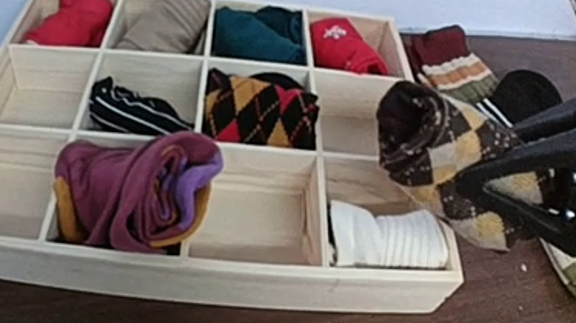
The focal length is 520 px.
Teleop here, how wide is the purple-and-maroon roll near (136, 191) so I can set the jaws?
Answer:
59 mm.
Of the wooden tray near (173, 280) and the black striped roll near (136, 105), which lies nearer to the camera?
Answer:
The wooden tray.
In terms of depth, which comes first from the camera: the red-and-yellow argyle roll near (259, 105) or the white roll near (388, 237)?
Answer:
The white roll.
